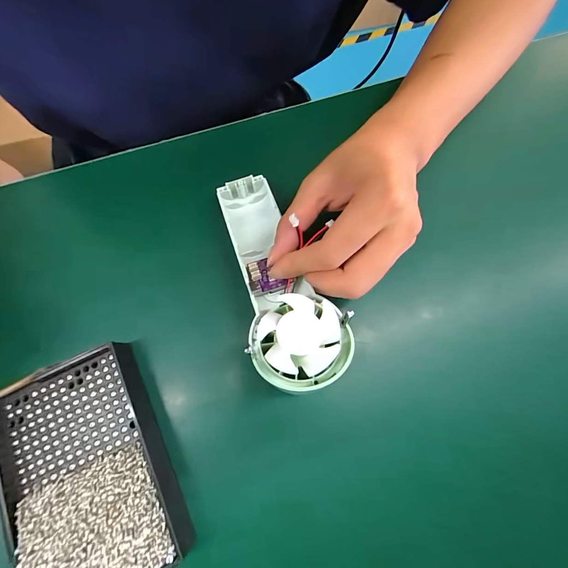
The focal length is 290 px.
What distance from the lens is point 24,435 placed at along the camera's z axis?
0.599 ft

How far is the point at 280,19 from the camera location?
237 millimetres

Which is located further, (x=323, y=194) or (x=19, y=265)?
(x=19, y=265)

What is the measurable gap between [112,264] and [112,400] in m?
0.182

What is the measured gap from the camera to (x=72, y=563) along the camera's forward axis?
15.5 cm

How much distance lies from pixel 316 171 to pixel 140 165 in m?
0.224

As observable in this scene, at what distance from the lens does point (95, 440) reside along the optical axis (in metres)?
0.182

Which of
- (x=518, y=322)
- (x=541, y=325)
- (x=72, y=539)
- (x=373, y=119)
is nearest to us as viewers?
(x=72, y=539)

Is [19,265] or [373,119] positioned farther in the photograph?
[19,265]

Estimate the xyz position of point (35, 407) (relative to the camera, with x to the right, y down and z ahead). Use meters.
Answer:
(-0.167, 0.083, 0.187)

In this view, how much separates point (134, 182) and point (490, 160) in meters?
0.719

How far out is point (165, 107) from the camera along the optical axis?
262 millimetres

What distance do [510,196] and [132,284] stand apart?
0.645 m

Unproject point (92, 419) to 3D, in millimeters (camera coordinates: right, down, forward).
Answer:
(-127, 89, 186)

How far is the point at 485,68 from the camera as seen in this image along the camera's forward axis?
0.776ft

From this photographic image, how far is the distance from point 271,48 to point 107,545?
1.259ft

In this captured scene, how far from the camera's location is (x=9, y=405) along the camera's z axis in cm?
18.8

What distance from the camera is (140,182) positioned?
1.042 ft

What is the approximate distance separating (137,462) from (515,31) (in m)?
0.428

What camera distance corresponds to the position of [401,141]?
0.199 metres

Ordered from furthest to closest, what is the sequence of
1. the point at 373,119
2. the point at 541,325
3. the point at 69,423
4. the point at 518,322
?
1. the point at 518,322
2. the point at 541,325
3. the point at 373,119
4. the point at 69,423

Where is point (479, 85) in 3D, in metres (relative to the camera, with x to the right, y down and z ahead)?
(0.160, -0.163, 0.238)

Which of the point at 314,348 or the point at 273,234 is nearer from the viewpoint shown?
the point at 314,348
